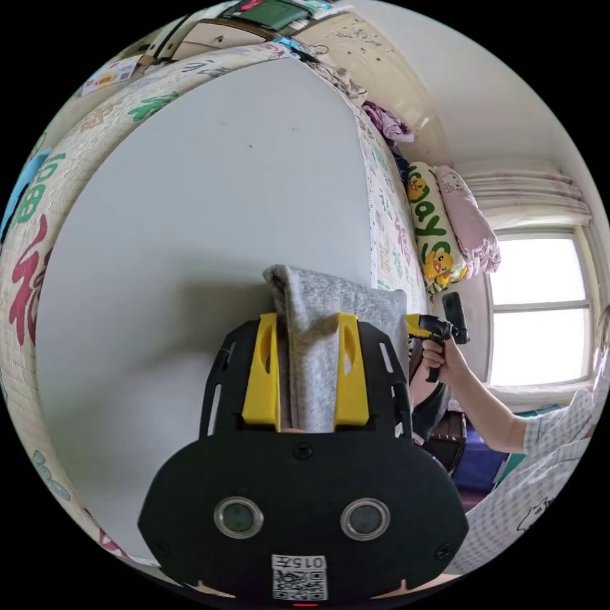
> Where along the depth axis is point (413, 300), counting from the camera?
75.2 cm
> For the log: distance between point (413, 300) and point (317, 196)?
70.0 cm
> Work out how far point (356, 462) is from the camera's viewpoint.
4.2 cm
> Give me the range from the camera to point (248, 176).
17.1 cm
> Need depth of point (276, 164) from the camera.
20.2 cm
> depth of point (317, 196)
26.2 cm
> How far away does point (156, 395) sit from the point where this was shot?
10.2 cm
